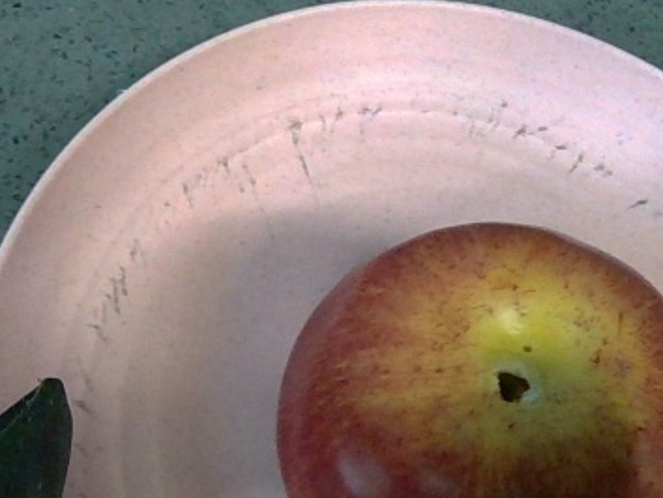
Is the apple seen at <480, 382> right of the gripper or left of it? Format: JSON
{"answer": "right"}

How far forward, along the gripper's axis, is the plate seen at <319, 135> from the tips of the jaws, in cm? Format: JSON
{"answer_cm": 12.5}

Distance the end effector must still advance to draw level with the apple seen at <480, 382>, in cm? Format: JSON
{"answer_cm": 1.2}

